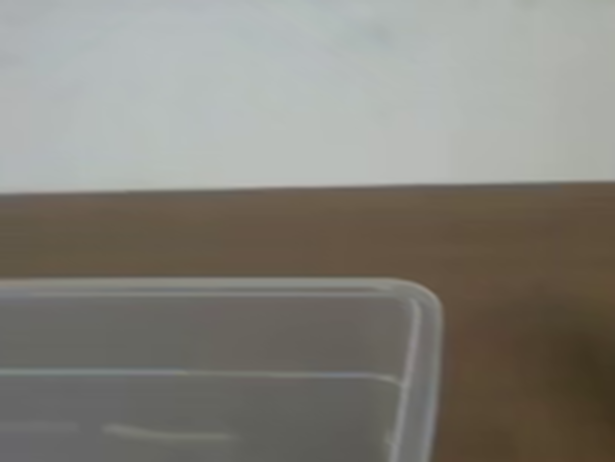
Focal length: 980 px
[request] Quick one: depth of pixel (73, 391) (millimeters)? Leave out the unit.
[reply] 340
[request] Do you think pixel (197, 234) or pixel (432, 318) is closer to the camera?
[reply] pixel (432, 318)
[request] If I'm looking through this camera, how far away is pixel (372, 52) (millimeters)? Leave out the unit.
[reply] 613
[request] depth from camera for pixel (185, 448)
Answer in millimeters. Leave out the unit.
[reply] 342
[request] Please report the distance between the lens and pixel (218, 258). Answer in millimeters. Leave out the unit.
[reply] 578
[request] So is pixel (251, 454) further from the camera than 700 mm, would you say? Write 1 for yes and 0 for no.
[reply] 0
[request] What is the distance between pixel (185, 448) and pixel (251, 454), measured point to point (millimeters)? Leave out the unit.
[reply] 24
